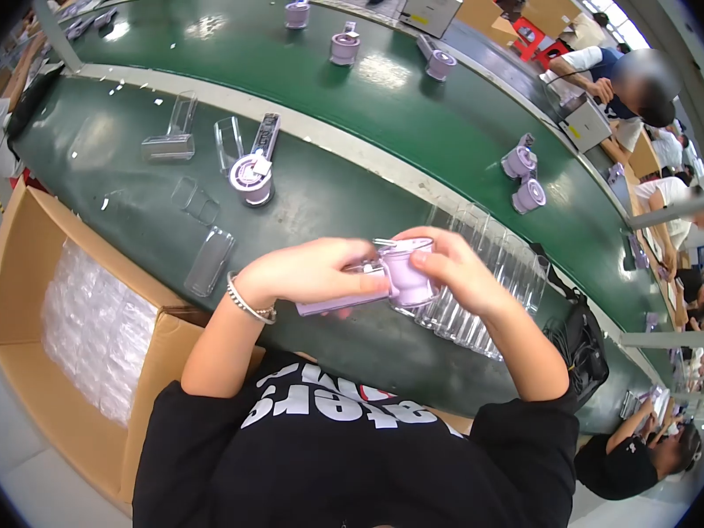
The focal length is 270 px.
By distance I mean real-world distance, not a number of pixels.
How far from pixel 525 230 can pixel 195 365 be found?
616 millimetres

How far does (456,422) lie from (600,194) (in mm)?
822

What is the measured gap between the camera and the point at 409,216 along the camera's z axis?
1.390 ft

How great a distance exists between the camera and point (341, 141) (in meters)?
0.419

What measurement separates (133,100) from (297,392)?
62.8 centimetres

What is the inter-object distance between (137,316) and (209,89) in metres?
0.470

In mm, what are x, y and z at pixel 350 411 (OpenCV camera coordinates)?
(-2, 148, 242)

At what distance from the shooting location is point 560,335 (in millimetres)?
436

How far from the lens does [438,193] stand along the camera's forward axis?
43.2cm

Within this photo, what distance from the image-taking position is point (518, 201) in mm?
460

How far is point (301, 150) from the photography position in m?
0.399

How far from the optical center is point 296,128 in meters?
0.409

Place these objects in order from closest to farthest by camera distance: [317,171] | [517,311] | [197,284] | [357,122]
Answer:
[517,311]
[197,284]
[317,171]
[357,122]

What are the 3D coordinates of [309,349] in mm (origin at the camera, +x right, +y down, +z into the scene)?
(-62, 123, 375)

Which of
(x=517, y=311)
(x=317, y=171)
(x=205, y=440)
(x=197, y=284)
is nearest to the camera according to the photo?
(x=205, y=440)

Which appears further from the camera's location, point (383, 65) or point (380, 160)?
point (383, 65)

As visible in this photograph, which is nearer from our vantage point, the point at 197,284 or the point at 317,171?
the point at 197,284

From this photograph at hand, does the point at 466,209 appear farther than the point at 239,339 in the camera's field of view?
Yes

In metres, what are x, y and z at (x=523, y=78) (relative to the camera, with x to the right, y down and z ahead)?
(0.565, -0.611, 0.592)

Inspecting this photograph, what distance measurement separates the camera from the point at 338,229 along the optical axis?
15.52 inches

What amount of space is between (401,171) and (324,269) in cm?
27.1

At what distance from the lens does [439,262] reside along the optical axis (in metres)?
0.222

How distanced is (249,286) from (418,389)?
321mm
